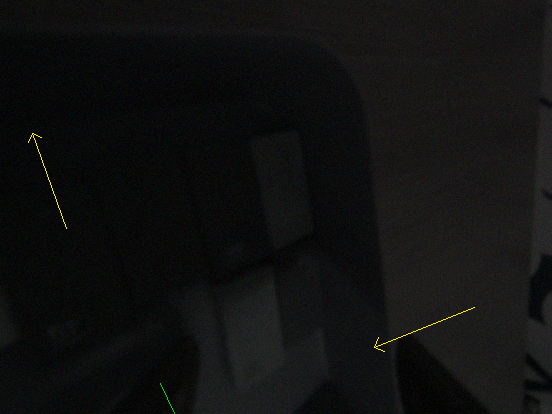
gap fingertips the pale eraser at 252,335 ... 1.8 cm
